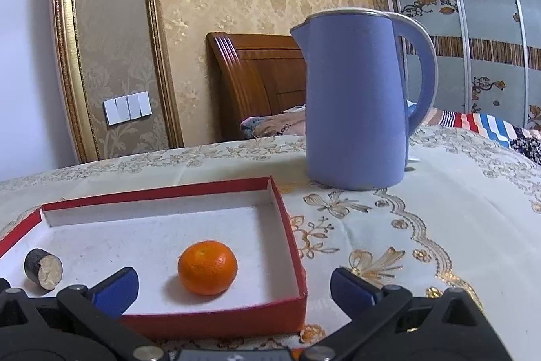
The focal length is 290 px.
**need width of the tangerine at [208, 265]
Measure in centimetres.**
4.4 centimetres

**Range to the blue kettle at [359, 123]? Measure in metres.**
0.324 metres

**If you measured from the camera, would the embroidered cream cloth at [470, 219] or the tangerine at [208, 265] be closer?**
the tangerine

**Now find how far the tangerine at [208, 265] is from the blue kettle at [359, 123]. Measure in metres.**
0.249 metres

